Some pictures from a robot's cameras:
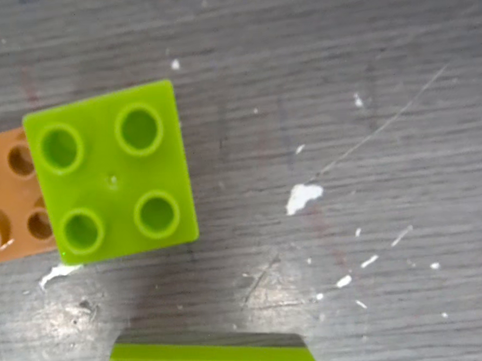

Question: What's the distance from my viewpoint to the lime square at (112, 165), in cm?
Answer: 7.2

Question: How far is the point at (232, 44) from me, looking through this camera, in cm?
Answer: 10.1

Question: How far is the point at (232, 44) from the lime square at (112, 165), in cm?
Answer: 4.7

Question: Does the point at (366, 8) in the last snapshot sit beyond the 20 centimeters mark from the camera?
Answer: no

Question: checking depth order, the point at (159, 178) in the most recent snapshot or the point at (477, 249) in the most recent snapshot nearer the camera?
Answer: point at (159, 178) in the most recent snapshot

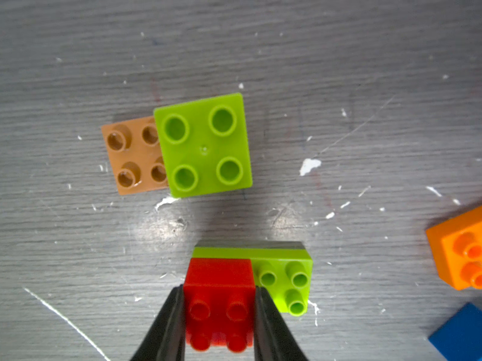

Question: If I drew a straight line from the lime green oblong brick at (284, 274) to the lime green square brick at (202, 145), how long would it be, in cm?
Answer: 7.4

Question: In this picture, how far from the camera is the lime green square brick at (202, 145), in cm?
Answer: 6.8

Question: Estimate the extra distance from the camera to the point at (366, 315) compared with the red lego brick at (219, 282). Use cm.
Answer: 3.7

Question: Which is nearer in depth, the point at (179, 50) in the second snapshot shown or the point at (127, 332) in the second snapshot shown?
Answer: point at (179, 50) in the second snapshot shown

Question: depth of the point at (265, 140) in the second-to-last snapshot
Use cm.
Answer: 10.5

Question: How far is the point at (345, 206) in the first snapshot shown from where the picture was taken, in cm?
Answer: 11.1

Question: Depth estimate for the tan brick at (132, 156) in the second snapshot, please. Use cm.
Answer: 8.7

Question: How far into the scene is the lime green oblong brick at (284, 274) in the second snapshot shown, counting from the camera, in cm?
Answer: 10.4

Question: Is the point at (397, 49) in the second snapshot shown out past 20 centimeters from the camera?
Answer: no

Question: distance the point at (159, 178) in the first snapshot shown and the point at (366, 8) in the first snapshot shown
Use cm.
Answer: 6.8

